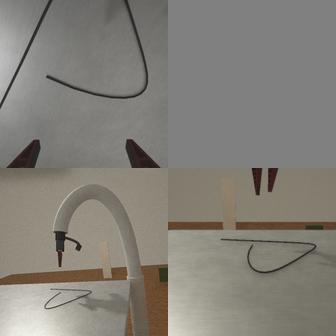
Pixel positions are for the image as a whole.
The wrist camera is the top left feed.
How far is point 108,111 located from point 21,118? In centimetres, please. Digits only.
16.1
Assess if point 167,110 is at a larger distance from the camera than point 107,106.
Yep.
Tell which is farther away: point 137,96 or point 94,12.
point 137,96
